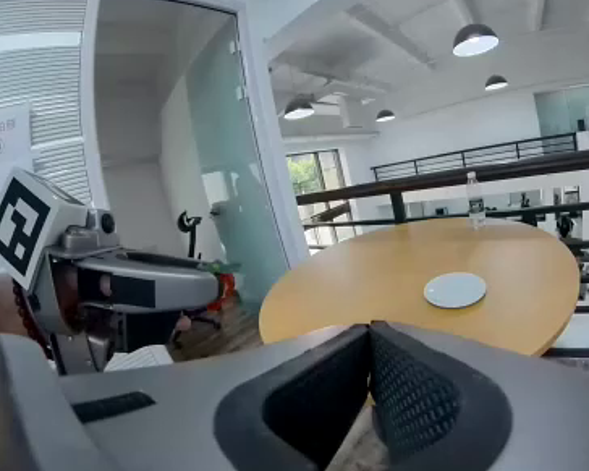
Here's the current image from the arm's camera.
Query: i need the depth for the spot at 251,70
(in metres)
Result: 1.42
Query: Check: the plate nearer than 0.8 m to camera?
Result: Yes
